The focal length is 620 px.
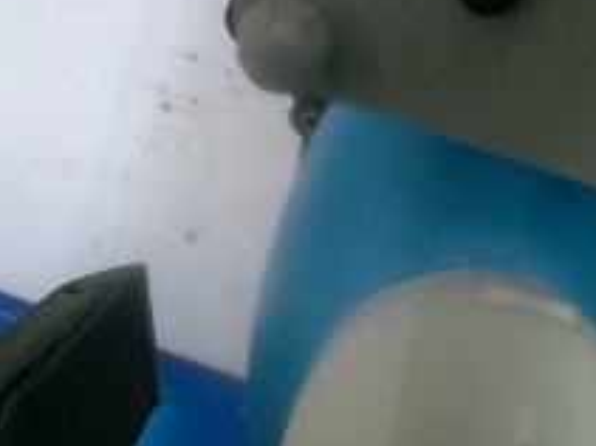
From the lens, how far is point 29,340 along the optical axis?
0.079 meters

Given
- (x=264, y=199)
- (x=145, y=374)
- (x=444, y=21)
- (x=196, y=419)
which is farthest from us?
(x=264, y=199)

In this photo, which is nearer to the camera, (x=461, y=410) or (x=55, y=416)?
(x=461, y=410)

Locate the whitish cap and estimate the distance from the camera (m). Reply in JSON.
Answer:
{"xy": [475, 441], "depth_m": 0.051}

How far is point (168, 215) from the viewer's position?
37.7cm

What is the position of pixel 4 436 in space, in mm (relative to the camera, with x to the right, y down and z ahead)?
(-30, 22, 65)

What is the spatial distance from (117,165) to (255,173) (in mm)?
83

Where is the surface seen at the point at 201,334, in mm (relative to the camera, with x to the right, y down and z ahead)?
(-58, 70, 388)

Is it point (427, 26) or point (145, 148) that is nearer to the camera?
point (427, 26)

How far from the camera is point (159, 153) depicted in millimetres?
371

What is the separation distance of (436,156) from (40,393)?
0.053 m

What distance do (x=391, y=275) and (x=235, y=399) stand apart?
0.310 metres

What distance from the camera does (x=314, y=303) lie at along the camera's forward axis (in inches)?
2.98

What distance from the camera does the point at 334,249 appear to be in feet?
0.249

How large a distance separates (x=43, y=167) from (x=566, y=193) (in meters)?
0.365

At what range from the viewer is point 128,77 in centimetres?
36.6

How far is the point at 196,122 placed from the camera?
36.4 cm

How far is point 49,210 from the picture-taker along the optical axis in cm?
39.0
